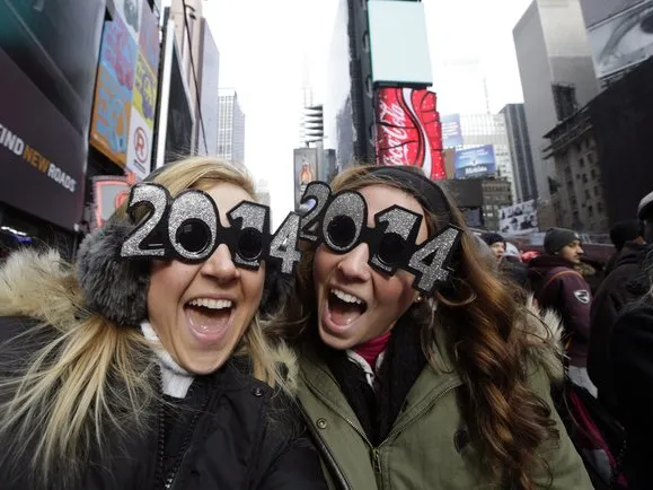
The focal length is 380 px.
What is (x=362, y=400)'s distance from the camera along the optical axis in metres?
1.62

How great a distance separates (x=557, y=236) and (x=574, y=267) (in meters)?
0.43

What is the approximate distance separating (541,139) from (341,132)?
47.8 meters

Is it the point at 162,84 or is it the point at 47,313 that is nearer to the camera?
the point at 47,313

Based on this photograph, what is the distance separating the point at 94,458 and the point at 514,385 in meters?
1.59

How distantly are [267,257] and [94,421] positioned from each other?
0.86 meters

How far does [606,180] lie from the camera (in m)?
44.9

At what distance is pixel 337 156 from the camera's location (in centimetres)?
4872

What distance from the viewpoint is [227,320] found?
1.64m

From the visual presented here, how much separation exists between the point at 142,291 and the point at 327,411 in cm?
88

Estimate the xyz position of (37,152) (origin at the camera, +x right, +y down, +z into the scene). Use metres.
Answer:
(-5.70, -1.82, 7.50)

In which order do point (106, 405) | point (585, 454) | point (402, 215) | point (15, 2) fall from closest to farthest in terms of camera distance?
point (106, 405) < point (402, 215) < point (585, 454) < point (15, 2)

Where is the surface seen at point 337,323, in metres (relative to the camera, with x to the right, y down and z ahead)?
(0.05, 0.35, 1.72)

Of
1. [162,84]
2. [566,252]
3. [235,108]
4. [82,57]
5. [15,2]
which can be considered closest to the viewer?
[566,252]

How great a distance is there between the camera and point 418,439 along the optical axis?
1.46 meters

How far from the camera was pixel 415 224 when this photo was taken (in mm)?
1759

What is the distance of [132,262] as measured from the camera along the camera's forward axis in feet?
5.00

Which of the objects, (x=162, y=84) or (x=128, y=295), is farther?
(x=162, y=84)

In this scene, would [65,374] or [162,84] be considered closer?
[65,374]

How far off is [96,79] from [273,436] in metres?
13.6

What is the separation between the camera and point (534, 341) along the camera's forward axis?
5.90 feet

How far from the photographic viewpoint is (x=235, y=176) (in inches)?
71.4

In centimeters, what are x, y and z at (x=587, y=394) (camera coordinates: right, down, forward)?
(165, 95, 243)
